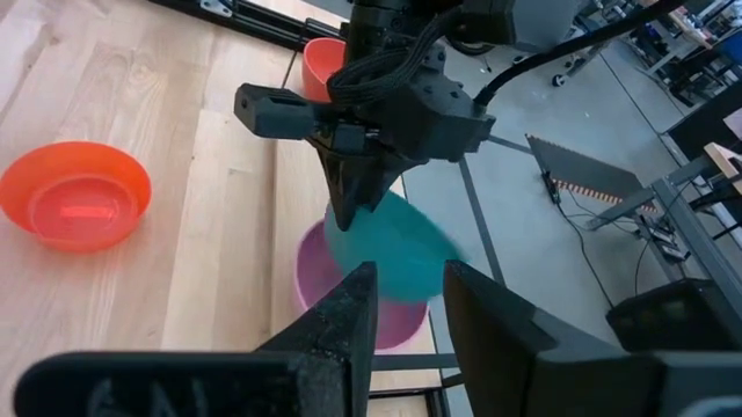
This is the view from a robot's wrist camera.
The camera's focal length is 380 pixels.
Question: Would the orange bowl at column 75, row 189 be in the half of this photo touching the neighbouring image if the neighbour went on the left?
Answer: yes

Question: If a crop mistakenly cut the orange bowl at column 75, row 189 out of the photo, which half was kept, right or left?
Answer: right

